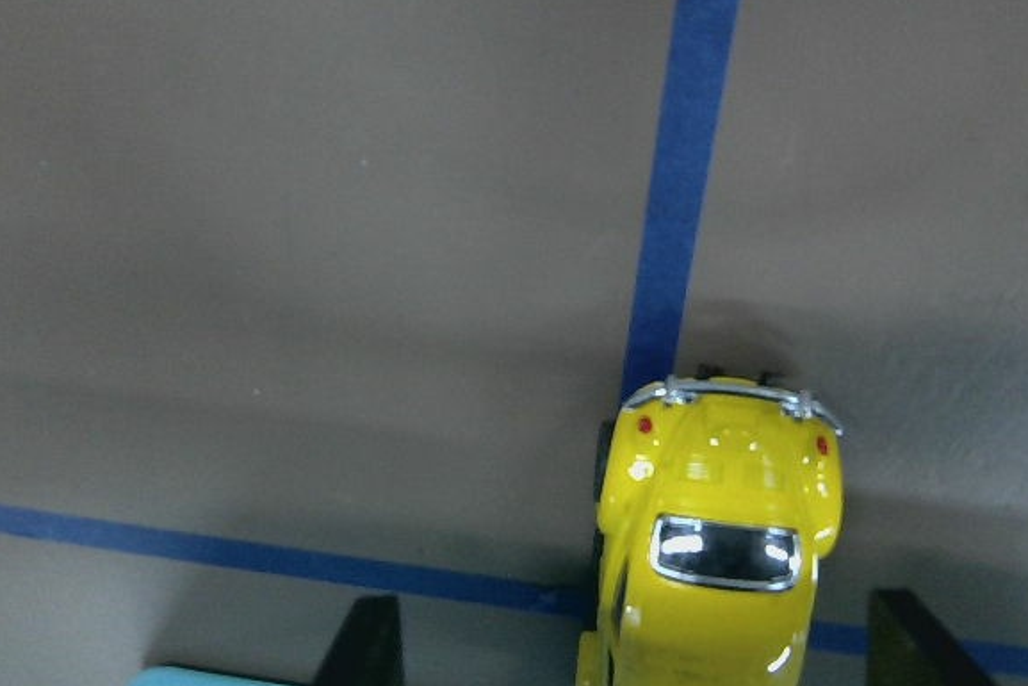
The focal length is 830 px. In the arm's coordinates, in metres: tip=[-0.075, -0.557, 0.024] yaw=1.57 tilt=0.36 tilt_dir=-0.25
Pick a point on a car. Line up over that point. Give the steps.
Car: at (717, 467)
Going straight down, the gripper lands at: (629, 615)
Offset right in the image ~ 0.015 m
Offset up in the image ~ 0.034 m
Image right, in the arm's axes = (cos(yaw), sin(yaw)) = (cos(1.57), sin(1.57)) = (0.001, 1.000)
Image up, in the arm's axes = (-sin(yaw), cos(yaw)) = (-1.000, 0.001)
Move = offset right * image right + offset up * image up = 0.015 * (0.001, 1.000) + 0.034 * (-1.000, 0.001) = (-0.034, 0.015) m
New position = tip + move = (-0.075, -0.557) + (-0.034, 0.015) = (-0.109, -0.542) m
Length of the move = sqrt((-0.034)**2 + 0.015**2) = 0.037 m
Lined up already (within 0.02 m)? 0.037 >= 0.02, so no
